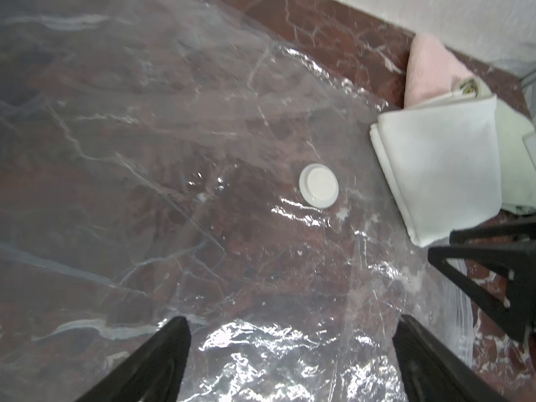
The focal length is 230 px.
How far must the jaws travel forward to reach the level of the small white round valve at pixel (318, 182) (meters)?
0.193 m ahead.
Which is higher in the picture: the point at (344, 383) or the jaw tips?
The jaw tips are higher in the picture.
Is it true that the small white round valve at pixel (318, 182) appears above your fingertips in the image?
Yes.
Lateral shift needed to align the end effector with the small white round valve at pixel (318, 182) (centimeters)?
Should be 3.3 cm right.
